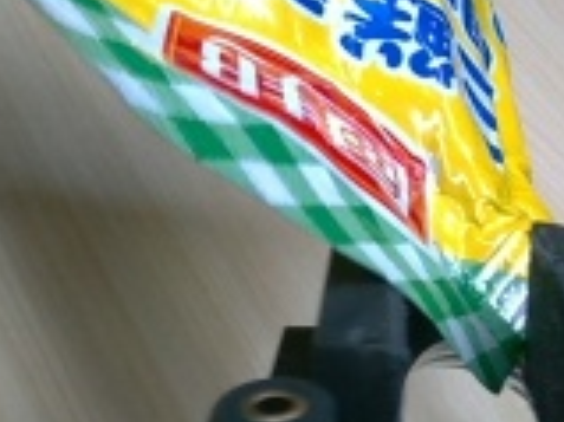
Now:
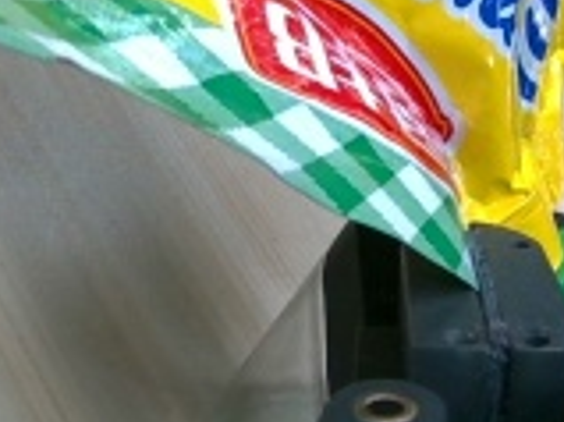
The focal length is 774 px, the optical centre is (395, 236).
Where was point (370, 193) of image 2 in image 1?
moved
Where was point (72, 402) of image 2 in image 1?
out of view
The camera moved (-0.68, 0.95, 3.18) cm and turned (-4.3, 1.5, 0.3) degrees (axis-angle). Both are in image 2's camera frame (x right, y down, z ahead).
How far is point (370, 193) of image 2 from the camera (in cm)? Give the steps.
In image 1: it moved, so can't triangulate
Depth ≈ 8.4 cm
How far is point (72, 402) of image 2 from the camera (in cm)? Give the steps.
In image 1: out of view, so can't triangulate
Depth ≈ 16.7 cm
